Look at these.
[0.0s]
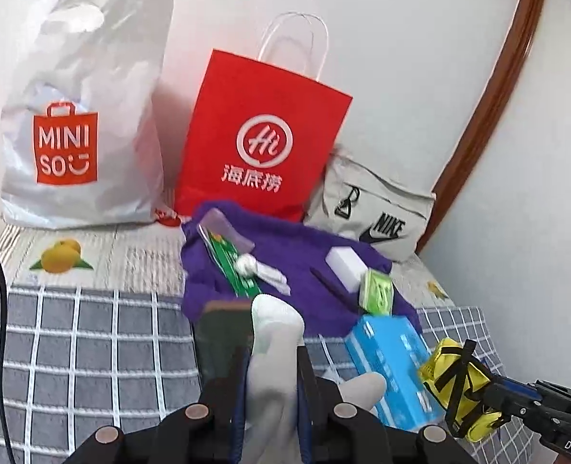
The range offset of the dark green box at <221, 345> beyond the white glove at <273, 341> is 0.125m.
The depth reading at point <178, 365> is 0.250m.
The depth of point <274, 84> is 0.390m.
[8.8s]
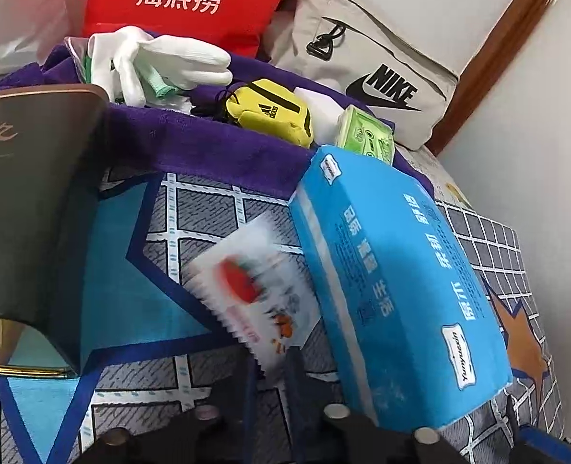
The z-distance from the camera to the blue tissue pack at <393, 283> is 0.113m.
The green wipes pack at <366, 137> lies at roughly 0.246m from the camera.
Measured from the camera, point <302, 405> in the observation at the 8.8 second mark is 0.078m away.
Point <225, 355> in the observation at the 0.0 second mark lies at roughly 0.222m from the camera.
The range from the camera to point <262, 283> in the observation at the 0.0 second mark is 0.396m.
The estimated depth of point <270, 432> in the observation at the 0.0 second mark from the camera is 0.083m.
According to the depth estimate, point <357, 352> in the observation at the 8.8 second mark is 0.122m from the camera.
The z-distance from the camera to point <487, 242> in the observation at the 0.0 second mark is 0.694m.
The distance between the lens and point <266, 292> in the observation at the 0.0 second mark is 0.384m.
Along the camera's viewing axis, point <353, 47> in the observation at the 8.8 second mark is 0.331m out.
